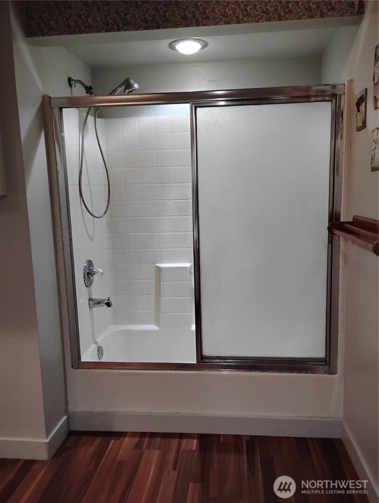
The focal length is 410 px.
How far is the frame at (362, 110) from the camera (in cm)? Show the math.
Edges: (361, 91), (360, 130)
Real span: about 17.5 cm
Apparent span = sqrt((361 - 360)^2 + (130 - 91)^2) = 39 px
Distance = focal length * real span / apparent span = 410 * 17.5 / 39 = 184.0 cm
